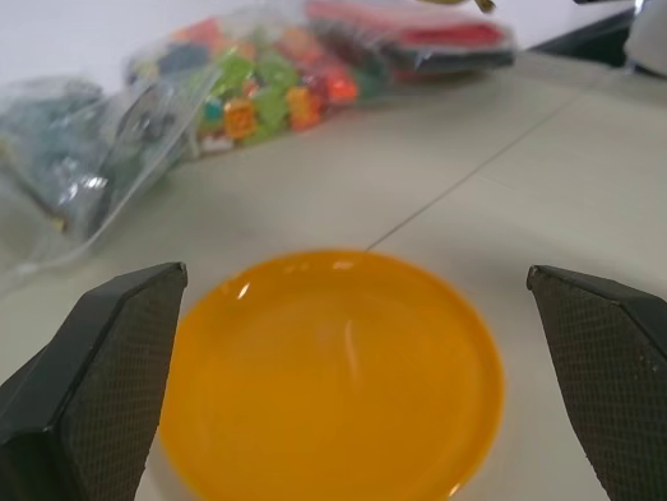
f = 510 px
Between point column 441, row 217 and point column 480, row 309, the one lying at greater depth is point column 441, row 217.
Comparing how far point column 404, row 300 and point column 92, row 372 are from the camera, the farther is point column 404, row 300.
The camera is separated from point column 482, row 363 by 29.9 centimeters.
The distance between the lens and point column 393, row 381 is 30.1 centimeters.
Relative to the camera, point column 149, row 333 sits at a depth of 8.1 centimeters.
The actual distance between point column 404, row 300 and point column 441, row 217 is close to 11.8 centimeters.
